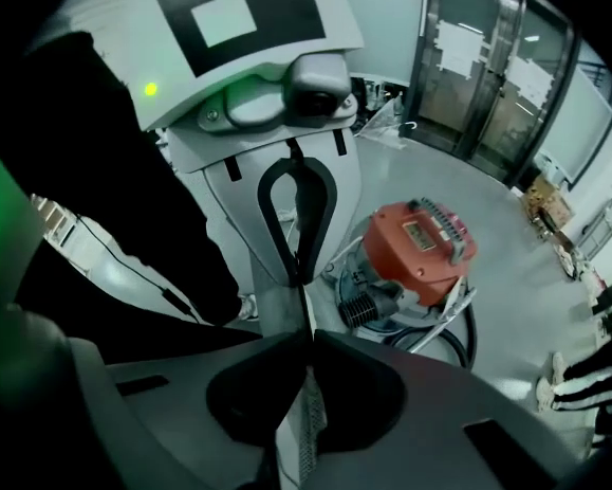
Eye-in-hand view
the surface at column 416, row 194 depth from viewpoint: 1.00 metres.
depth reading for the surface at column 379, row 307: 0.22 metres.
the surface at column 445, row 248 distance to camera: 0.23 metres.
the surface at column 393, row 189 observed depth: 1.03 metres.
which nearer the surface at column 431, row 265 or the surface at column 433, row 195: The surface at column 431, row 265.
